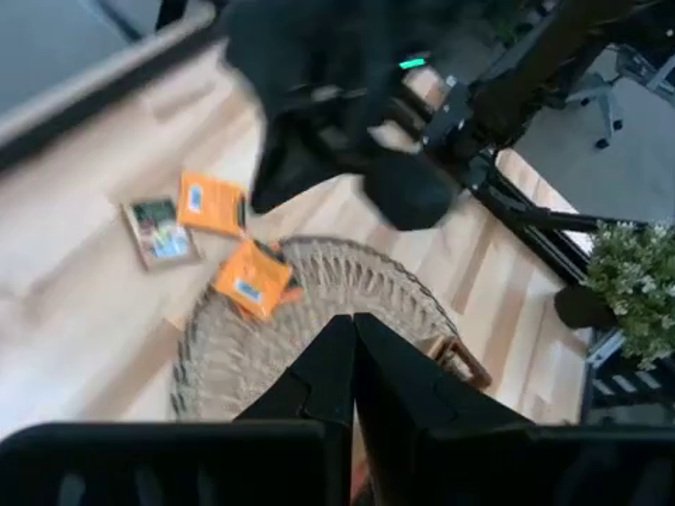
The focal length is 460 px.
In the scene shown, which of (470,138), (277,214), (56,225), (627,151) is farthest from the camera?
(627,151)

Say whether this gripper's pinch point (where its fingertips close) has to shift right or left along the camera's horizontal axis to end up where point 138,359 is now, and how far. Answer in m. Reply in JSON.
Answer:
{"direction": "left", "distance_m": 0.181}

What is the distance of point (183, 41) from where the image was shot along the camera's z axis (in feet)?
1.83

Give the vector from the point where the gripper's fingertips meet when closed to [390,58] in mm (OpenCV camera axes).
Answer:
(22, -117, 119)

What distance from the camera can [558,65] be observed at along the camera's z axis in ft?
1.70

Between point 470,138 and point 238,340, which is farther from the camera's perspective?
point 470,138

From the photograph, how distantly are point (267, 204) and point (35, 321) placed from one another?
0.759 ft

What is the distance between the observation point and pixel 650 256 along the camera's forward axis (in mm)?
595

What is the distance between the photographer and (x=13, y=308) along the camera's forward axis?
359 millimetres

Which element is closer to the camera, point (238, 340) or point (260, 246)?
point (238, 340)

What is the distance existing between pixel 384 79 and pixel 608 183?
314.5cm

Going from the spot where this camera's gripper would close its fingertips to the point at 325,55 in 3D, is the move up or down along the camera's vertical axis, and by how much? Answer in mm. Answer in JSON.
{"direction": "up", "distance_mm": 106}

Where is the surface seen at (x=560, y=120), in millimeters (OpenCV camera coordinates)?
(1394, -833, 2924)

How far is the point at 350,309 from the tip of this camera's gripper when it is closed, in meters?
0.42

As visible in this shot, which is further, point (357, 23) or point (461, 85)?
point (461, 85)

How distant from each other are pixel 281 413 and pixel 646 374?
0.96 meters

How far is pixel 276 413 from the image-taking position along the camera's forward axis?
61 millimetres

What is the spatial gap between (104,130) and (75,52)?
126.3 cm

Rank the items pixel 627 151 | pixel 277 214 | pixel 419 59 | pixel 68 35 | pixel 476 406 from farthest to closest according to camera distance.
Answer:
1. pixel 627 151
2. pixel 68 35
3. pixel 277 214
4. pixel 419 59
5. pixel 476 406

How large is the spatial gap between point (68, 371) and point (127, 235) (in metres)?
0.14

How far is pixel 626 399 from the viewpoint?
0.88 metres

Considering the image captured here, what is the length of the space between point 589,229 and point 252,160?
502 mm

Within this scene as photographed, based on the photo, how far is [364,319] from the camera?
101 millimetres

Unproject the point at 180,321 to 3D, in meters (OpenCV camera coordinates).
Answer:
(-0.150, 0.065, 0.427)

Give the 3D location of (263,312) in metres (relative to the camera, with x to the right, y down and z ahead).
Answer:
(-0.075, 0.061, 0.459)

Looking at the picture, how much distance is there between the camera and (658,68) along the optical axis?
2.22 metres

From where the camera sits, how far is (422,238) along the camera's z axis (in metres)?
0.65
